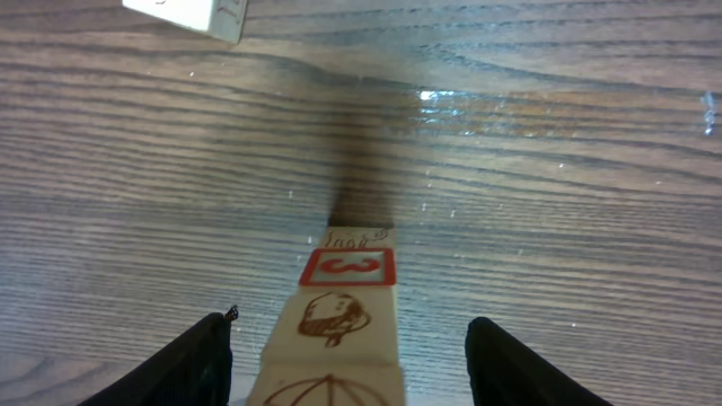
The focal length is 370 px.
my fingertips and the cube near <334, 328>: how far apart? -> About 0.009 m straight-line.
